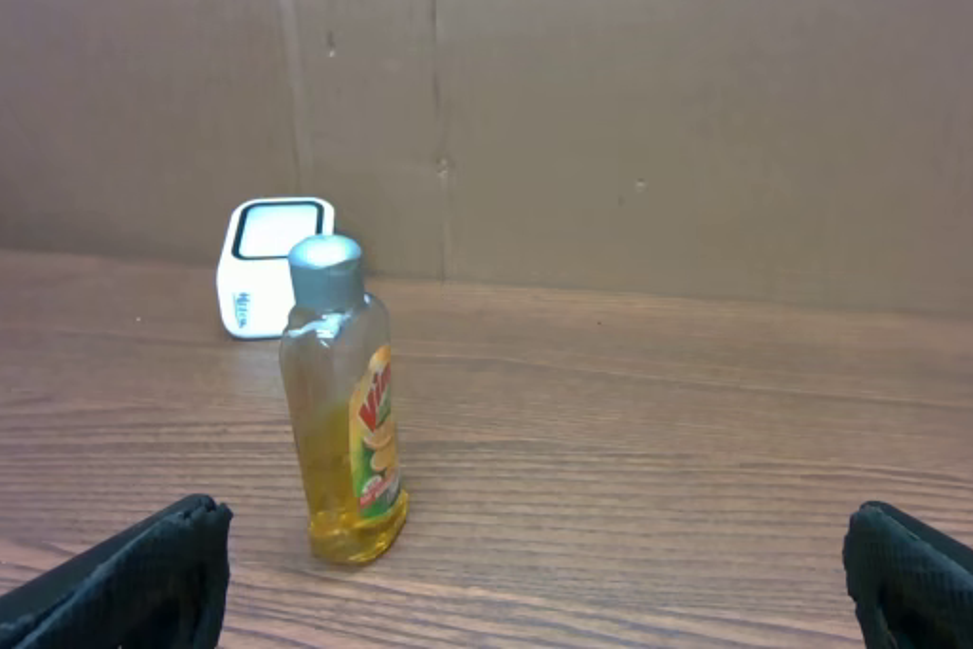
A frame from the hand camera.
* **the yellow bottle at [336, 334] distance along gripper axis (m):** 0.168
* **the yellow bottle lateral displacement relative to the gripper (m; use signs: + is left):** 0.096
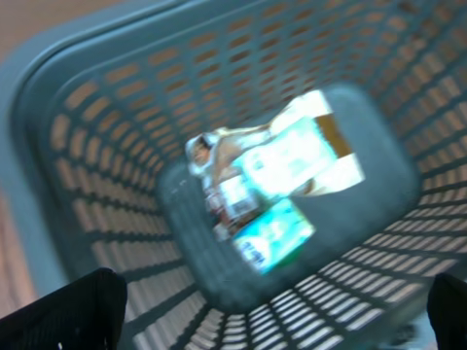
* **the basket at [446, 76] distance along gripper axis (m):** 0.306
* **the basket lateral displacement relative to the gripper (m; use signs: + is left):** -0.199
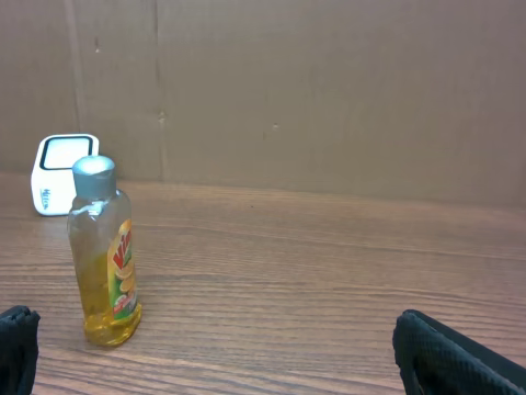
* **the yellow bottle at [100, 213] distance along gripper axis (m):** 0.168
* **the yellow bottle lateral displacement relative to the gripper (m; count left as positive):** 0.096
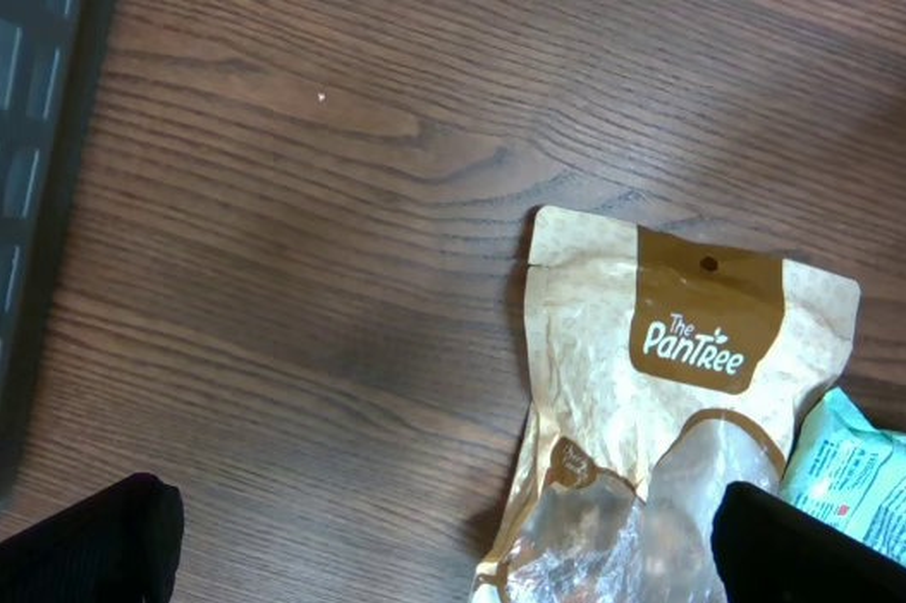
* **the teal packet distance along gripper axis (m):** 0.112
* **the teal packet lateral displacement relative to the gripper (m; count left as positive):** -0.194
